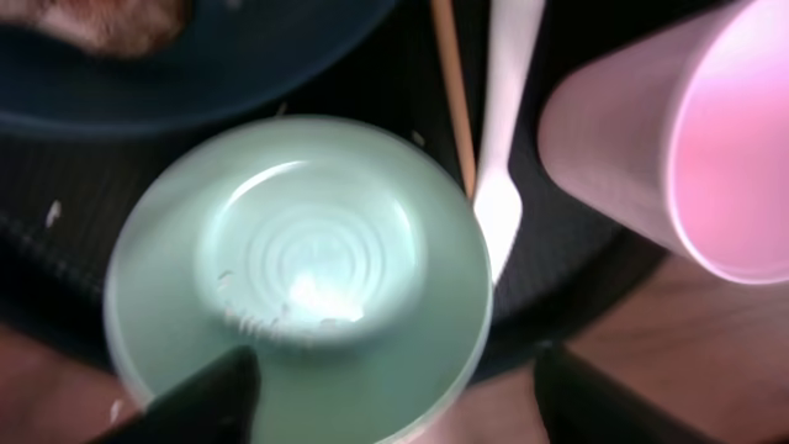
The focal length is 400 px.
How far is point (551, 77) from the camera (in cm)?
17.0
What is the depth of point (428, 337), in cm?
15.8
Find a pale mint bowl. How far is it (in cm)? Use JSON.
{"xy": [302, 264], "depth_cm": 16.3}
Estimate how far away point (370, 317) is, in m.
0.173
